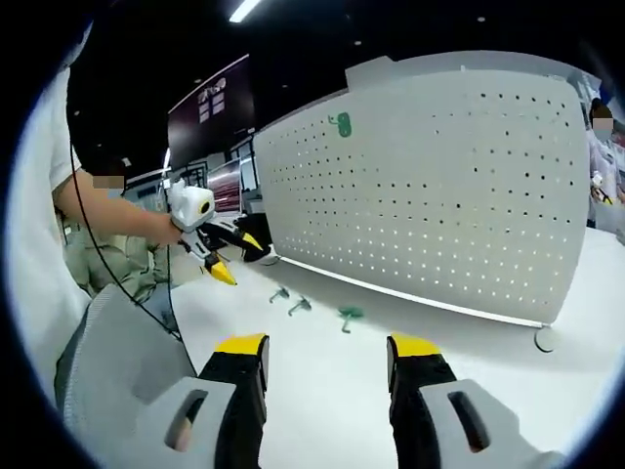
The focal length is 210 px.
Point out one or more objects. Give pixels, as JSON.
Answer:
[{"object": "small ring", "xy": [542, 340]}]

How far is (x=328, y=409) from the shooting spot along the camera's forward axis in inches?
6.97

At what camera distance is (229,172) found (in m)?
0.80

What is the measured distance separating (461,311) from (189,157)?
1.09 metres

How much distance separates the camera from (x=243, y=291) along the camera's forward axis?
459mm

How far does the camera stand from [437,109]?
20.7 centimetres

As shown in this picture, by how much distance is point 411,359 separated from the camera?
0.08m

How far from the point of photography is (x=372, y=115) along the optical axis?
0.28m

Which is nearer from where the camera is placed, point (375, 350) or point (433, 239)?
point (375, 350)

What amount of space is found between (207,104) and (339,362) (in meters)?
0.96

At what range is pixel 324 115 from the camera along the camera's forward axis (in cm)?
33.4

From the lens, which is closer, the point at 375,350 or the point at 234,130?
the point at 375,350

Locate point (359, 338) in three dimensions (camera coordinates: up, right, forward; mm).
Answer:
(-148, 53, 284)

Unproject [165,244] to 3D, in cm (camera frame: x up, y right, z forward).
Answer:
(-0.9, -30.5, 31.2)

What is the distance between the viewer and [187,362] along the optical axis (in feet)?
0.94

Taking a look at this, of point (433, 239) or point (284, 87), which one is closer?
point (433, 239)

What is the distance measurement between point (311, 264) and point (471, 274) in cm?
36.8

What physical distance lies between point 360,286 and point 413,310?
128 mm
